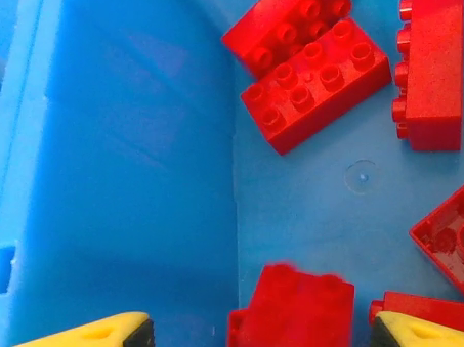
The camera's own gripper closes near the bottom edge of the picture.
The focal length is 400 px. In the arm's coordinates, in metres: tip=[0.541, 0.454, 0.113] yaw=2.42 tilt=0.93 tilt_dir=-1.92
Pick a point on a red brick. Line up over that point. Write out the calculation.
Red brick: at (288, 338)
Where the gripper would land: (323, 333)
Error right in the picture: about -0.012 m
Error up in the picture: about -0.001 m
Picture right, in the arm's axes = (cos(yaw), sin(yaw)) = (cos(2.42), sin(2.42)) = (-0.751, 0.661)
Picture up, in the arm's axes = (-sin(yaw), cos(yaw)) = (-0.661, -0.751)
Move = error right * picture right + error up * picture up = -0.012 * (-0.751, 0.661) + (-0.001) * (-0.661, -0.751) = (0.010, -0.007) m
Target = tip + move = (0.541, 0.454) + (0.010, -0.007) = (0.551, 0.447) m
Distance to move = sqrt(0.010^2 + (-0.007)^2) = 0.012 m
Lined up before the move (within 0.02 m)? 0.012 < 0.02, so yes
